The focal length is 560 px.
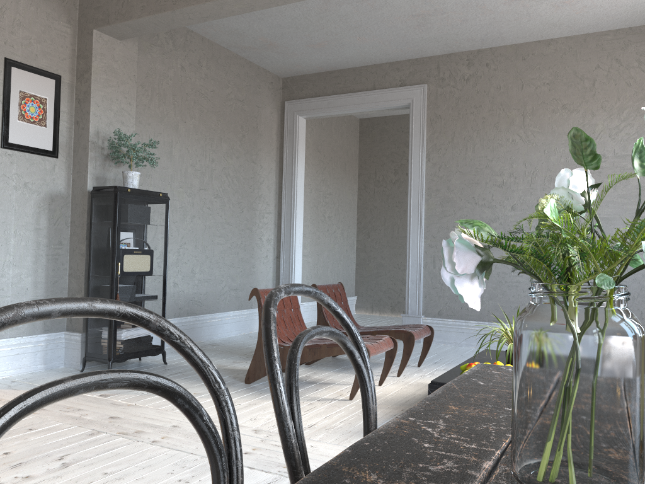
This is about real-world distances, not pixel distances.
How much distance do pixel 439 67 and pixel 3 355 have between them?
16.8ft

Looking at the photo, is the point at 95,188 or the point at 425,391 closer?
the point at 425,391

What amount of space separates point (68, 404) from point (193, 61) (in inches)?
150

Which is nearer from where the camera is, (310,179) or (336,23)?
(336,23)

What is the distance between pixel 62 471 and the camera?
2425mm

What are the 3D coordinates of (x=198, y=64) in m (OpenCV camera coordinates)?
(-1.58, -1.90, 5.98)

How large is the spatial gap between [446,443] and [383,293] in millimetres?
8463

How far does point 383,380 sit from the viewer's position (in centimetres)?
416

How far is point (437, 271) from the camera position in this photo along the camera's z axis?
6334 mm

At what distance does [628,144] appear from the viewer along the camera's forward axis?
5.49 meters

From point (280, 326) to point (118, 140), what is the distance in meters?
1.99

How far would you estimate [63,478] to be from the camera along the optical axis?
2.35 meters

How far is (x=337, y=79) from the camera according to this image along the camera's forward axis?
23.0 ft

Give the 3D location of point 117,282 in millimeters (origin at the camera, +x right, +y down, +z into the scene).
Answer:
(-1769, 309, 4309)

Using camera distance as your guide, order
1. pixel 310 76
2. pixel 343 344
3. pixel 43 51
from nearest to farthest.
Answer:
pixel 343 344, pixel 43 51, pixel 310 76

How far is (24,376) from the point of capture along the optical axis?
4.19 metres

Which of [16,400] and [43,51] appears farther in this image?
[43,51]

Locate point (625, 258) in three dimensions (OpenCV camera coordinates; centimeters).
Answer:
(30, 2, 61)

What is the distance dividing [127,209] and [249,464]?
8.44 ft

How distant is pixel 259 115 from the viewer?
22.9 ft

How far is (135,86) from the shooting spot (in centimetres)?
498

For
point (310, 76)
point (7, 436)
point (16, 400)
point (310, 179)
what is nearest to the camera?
point (16, 400)

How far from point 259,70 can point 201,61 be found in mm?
1049
